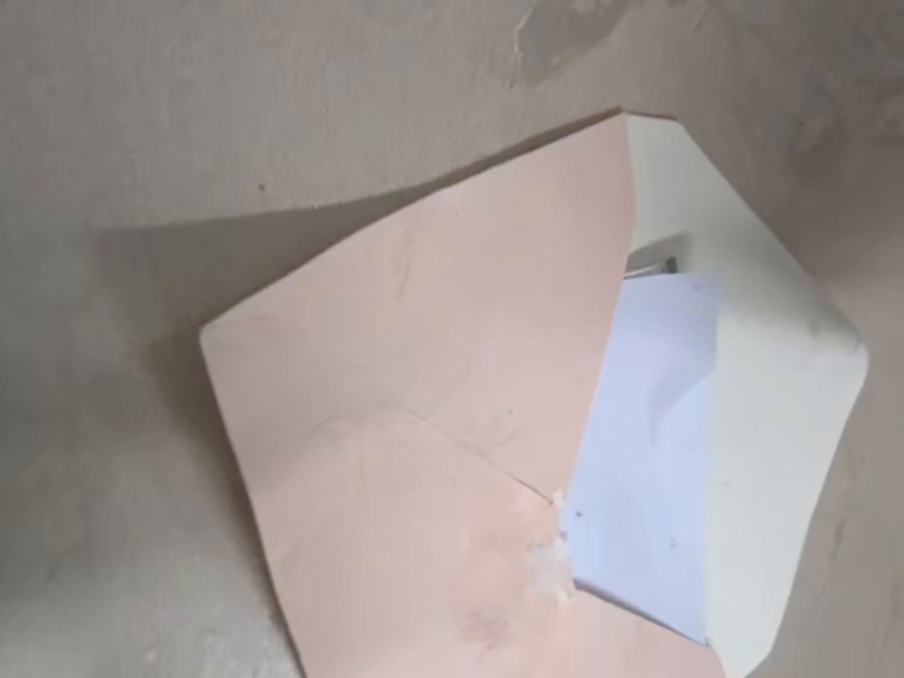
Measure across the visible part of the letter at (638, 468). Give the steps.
Actual span: about 8.1 cm
Opposite edges: (633, 610), (647, 273)
Apparent span = sqrt((647 - 633)^2 + (610 - 273)^2) = 337 px
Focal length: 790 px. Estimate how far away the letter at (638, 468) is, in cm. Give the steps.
Distance = focal length * actual span / apparent span = 790 * 8.1 / 337 = 19.0 cm
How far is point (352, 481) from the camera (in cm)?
14.9
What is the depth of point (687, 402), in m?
0.207
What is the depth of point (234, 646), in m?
0.141
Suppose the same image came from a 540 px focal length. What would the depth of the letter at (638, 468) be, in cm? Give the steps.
Distance = focal length * actual span / apparent span = 540 * 8.1 / 337 = 13.0 cm
